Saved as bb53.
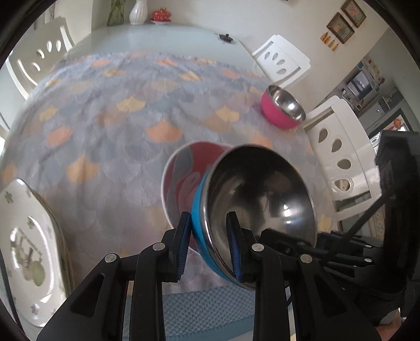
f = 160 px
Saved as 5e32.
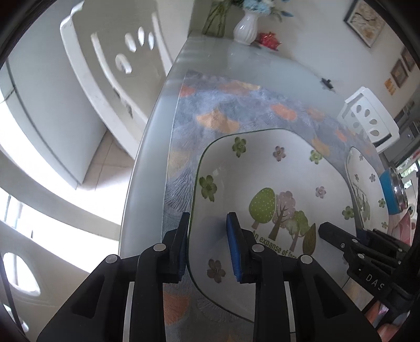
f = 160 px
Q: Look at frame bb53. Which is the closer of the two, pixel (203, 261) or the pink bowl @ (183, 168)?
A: the pink bowl @ (183, 168)
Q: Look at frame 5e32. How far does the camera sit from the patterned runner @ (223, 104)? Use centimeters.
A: ~21.9cm
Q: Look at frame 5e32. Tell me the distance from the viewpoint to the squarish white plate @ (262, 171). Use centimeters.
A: ~15.8cm
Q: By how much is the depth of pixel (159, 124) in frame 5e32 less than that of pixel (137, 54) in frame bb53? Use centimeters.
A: 15.4cm
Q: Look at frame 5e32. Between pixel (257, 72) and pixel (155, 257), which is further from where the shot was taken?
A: pixel (257, 72)
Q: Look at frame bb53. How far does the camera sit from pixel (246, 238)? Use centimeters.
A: ~8.9cm
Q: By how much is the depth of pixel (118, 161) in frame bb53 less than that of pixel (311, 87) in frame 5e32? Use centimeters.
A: 21.2cm
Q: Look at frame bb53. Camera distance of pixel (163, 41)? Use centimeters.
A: ~42.0cm
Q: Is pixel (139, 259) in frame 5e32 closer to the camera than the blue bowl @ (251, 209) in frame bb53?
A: yes
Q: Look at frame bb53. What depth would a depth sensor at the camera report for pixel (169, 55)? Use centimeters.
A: ~37.3cm
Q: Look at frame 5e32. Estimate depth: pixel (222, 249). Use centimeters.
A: ~11.4cm
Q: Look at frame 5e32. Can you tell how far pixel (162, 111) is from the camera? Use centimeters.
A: ~19.2cm
